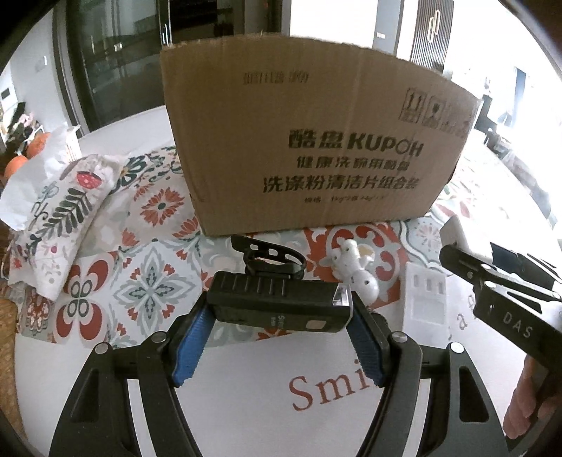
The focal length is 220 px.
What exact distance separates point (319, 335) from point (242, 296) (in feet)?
0.251

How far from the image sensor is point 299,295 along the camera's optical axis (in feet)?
0.304

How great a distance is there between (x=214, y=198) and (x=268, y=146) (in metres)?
0.052

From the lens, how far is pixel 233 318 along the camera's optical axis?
3.92 inches

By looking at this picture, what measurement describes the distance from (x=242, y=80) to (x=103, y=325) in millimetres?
204

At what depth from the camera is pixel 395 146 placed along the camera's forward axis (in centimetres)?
12.4

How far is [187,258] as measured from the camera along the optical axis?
170 mm

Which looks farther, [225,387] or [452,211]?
[452,211]

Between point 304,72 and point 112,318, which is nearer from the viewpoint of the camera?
point 304,72

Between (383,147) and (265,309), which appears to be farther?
(383,147)

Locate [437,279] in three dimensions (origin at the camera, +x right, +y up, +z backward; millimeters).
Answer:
(134, -34, -144)

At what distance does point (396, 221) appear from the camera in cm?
20.3

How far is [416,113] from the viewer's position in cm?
10.2

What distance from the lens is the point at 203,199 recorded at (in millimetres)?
143

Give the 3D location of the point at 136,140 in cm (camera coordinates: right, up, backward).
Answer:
(-27.0, 18.7, -31.5)

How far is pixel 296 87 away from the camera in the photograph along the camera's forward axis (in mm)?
92

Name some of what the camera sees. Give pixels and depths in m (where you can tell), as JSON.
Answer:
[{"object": "black bike light", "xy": [281, 307], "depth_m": 0.089}, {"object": "black strap mount", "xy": [269, 256]}, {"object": "big brown cardboard box", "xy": [316, 140], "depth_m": 0.118}, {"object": "flowery cloth bag", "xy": [59, 214]}, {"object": "table", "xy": [228, 393], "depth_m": 0.111}]

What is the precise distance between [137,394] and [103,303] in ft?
0.282
